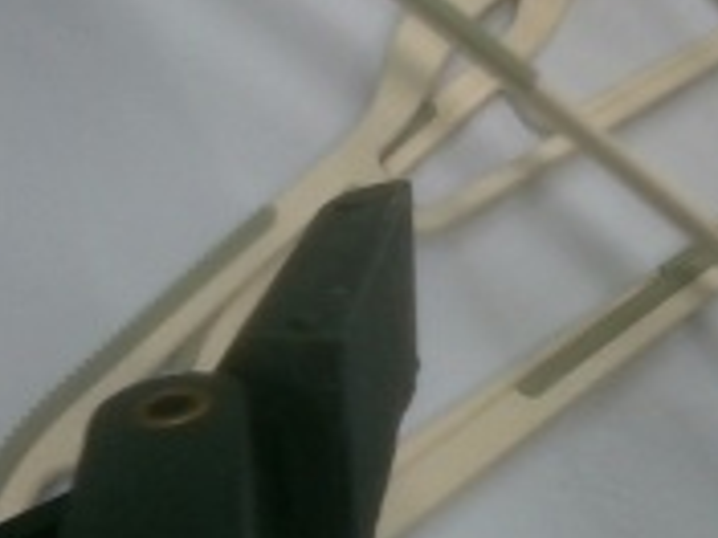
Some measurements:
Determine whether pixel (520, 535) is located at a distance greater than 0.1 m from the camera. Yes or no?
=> Yes.
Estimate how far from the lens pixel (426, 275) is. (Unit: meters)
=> Roughly 0.235 m.
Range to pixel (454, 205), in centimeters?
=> Roughly 23.9 cm.
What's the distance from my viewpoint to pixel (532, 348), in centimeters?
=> Roughly 23.0 cm.
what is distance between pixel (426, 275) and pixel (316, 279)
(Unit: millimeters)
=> Roughly 151 mm.
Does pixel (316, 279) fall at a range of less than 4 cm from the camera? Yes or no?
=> No.
